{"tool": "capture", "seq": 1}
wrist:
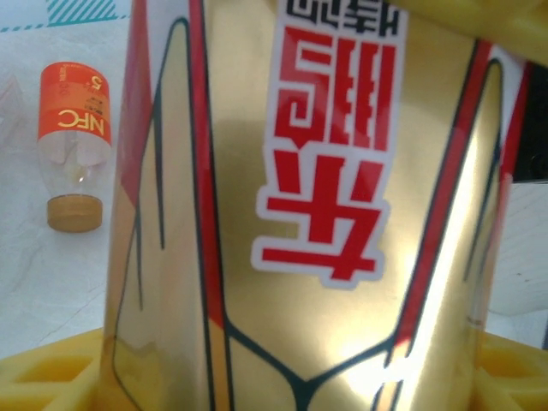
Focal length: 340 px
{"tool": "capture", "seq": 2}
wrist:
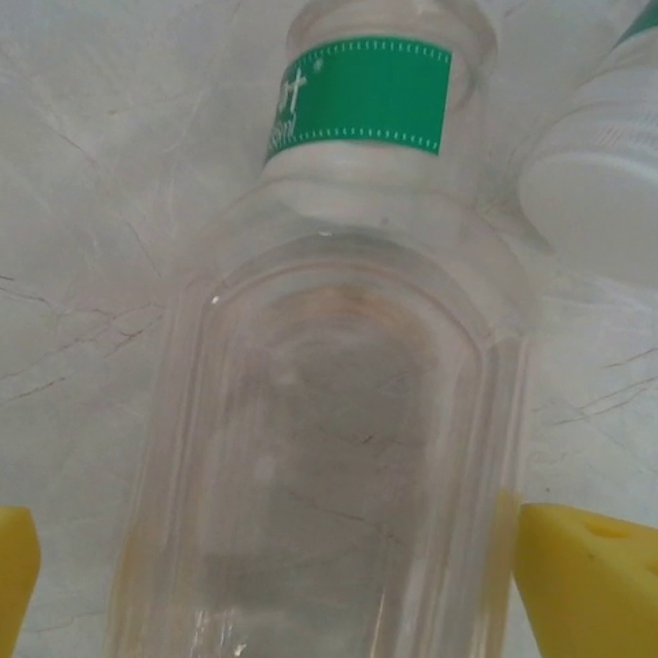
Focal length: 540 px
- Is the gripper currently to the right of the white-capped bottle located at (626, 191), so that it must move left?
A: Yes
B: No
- B
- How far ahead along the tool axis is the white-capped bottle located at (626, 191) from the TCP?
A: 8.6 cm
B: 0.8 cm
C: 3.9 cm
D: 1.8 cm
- D
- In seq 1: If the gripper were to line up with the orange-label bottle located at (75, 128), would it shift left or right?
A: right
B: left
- B
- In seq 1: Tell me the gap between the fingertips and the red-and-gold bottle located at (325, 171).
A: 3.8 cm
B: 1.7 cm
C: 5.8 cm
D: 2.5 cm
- C
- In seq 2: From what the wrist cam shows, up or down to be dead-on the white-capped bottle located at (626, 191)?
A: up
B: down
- A
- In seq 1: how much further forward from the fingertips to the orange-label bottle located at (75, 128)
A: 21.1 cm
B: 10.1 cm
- A
